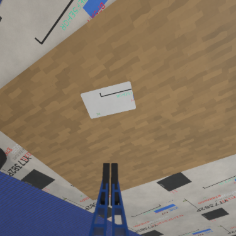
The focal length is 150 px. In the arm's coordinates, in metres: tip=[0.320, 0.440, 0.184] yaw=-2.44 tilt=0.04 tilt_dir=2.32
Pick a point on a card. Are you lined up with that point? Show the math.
Card: at (109, 100)
Where the gripper would land: (111, 94)
Gap right in the picture ≈ -0.003 m
Gap up in the picture ≈ -0.010 m
Picture right, in the arm's axes = (cos(yaw), sin(yaw)) = (cos(-2.44), sin(-2.44)) = (-0.764, -0.645)
Picture up, in the arm's axes = (-sin(yaw), cos(yaw)) = (0.645, -0.764)
Move = gap right × picture right + gap up × picture up = -0.003 × (-0.764, -0.645) + (-0.010) × (0.645, -0.764) = (-0.004, 0.010) m
New position = tip + move = (0.320, 0.440) + (-0.004, 0.010) = (0.316, 0.450) m
Length of the move = √((-0.004)² + 0.010²) = 0.011 m
Lined up (within 0.02 m)? 0.011 < 0.02, so yes
